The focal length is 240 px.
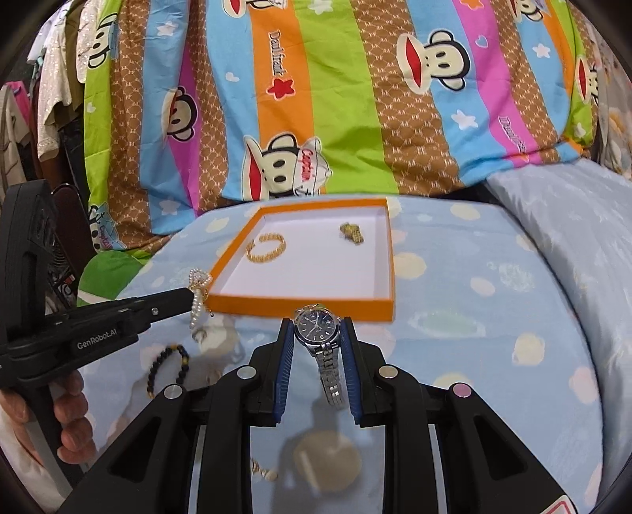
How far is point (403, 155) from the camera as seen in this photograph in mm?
453

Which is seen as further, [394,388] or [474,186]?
[474,186]

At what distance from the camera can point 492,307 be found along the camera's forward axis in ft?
0.640

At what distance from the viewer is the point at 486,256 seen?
0.252 m

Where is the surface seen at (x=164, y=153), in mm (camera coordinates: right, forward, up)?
(-439, 548, 324)

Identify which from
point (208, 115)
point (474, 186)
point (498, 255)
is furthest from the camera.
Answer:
point (208, 115)

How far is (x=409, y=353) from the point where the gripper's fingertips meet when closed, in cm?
10.1

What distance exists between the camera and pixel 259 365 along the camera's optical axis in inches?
3.35

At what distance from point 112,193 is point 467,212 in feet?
2.743

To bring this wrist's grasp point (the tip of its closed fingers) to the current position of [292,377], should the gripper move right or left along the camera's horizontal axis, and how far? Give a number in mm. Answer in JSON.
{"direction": "left", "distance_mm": 22}

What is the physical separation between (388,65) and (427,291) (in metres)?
0.541

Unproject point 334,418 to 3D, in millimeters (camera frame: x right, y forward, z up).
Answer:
(13, 155, -112)

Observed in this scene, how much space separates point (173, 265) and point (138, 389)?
0.233 m

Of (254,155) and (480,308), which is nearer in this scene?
(480,308)

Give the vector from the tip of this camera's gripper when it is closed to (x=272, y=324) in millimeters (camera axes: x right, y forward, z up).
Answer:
(-45, 108, -22)

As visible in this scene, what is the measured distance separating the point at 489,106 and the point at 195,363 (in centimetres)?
74.8

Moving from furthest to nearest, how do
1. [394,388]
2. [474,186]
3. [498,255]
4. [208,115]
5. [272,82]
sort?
1. [208,115]
2. [272,82]
3. [474,186]
4. [498,255]
5. [394,388]

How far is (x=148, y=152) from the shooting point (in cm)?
48.4

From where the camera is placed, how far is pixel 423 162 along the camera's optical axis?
415 mm

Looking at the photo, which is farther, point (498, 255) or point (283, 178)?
point (283, 178)

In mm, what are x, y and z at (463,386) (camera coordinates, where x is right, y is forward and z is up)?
(51, 67, -42)

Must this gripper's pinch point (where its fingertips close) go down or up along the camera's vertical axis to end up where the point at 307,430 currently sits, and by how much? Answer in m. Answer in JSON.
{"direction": "down", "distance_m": 0.084}

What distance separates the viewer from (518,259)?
23.3cm

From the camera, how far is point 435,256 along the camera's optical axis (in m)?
0.272

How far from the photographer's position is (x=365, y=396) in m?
0.072

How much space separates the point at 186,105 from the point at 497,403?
0.914 m

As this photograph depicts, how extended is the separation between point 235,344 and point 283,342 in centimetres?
15.2
